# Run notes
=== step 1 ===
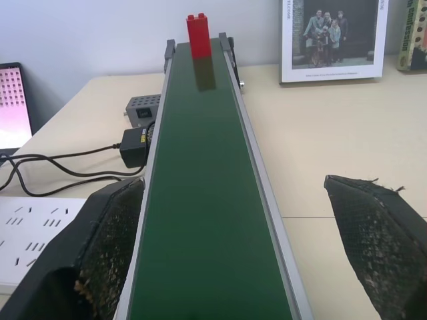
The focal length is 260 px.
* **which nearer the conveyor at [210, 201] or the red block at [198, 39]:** conveyor
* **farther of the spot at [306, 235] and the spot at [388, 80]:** spot at [388, 80]
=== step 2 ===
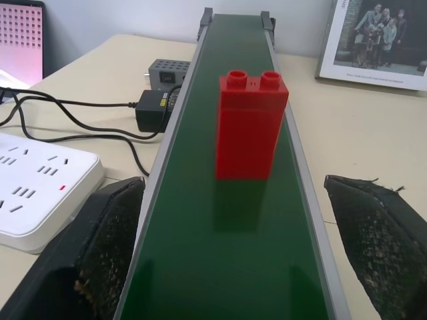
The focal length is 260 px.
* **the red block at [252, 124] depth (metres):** 0.131
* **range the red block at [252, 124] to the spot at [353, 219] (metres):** 0.066
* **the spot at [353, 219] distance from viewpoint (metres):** 0.081
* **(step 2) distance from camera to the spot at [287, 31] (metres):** 0.507
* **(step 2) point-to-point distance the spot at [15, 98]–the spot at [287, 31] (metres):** 0.463
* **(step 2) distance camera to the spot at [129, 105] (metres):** 0.314
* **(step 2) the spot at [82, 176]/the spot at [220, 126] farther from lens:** spot at [82, 176]
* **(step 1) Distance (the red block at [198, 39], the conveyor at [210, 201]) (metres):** 0.323
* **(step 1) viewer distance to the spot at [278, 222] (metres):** 0.169
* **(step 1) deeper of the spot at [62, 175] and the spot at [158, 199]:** spot at [62, 175]
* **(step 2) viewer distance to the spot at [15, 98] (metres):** 0.305
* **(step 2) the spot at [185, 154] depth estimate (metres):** 0.171
